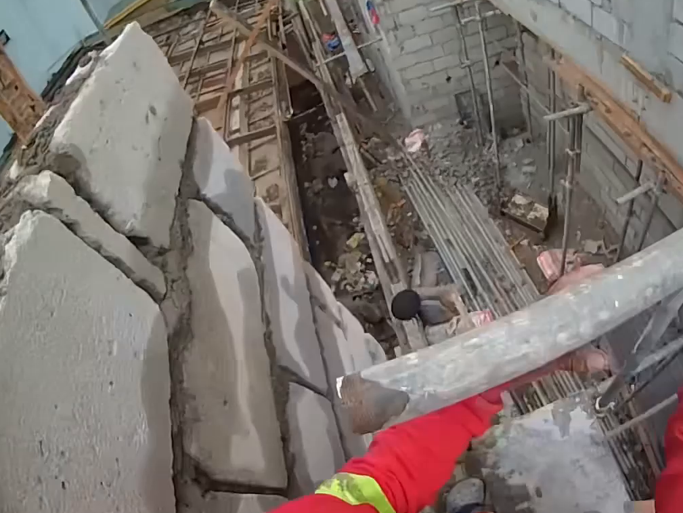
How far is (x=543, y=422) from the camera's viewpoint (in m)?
1.15

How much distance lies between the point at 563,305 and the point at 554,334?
24 millimetres

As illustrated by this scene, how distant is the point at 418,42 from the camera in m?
5.11

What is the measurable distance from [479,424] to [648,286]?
0.20 metres

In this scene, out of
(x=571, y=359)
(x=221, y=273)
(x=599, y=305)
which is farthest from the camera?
(x=221, y=273)

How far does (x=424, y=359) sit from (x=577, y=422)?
1.18 m

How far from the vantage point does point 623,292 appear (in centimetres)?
26.9

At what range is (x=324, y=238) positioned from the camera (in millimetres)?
6581

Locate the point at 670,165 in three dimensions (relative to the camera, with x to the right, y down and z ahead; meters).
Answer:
(1.990, -0.507, 1.891)

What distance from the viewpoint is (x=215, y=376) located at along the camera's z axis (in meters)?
0.46

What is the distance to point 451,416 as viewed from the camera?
341 millimetres

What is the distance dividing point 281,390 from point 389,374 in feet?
1.18

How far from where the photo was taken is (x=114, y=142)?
0.42 meters

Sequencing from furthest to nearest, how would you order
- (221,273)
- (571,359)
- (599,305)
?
(221,273)
(571,359)
(599,305)

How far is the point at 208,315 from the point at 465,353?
333 mm

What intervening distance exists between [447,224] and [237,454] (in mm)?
5508

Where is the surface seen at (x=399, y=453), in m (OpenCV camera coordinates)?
(0.048, 0.179, 0.343)

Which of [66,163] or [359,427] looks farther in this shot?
[66,163]

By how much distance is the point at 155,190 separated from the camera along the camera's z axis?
482mm

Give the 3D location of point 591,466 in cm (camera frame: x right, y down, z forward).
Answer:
(76.8, 70.2, 102.8)

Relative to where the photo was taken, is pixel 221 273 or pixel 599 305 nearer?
pixel 599 305

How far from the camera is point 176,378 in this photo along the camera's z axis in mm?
387
